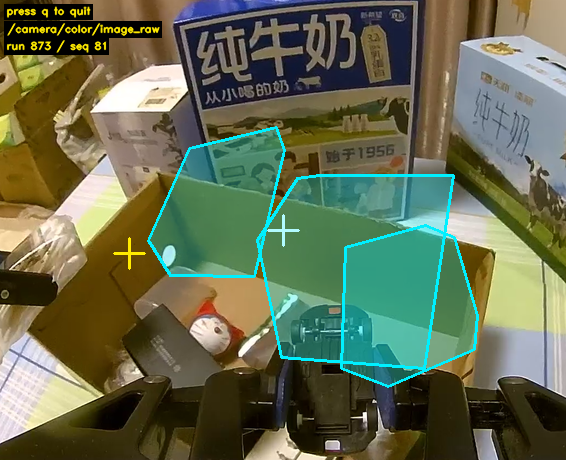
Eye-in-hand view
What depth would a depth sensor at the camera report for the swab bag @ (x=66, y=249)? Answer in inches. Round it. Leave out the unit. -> 8
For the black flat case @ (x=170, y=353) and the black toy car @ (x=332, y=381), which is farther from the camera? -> black flat case
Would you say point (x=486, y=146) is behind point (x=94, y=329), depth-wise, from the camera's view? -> Yes
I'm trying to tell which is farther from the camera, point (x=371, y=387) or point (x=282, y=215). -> point (x=282, y=215)
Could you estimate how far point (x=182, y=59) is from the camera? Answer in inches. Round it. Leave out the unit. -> 14
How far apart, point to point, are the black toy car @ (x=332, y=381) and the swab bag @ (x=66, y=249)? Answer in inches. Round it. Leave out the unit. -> 7
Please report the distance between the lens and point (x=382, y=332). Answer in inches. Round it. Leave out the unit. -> 15
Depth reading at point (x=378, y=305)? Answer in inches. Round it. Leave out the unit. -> 15
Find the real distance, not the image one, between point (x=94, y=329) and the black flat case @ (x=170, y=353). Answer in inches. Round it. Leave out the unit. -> 6
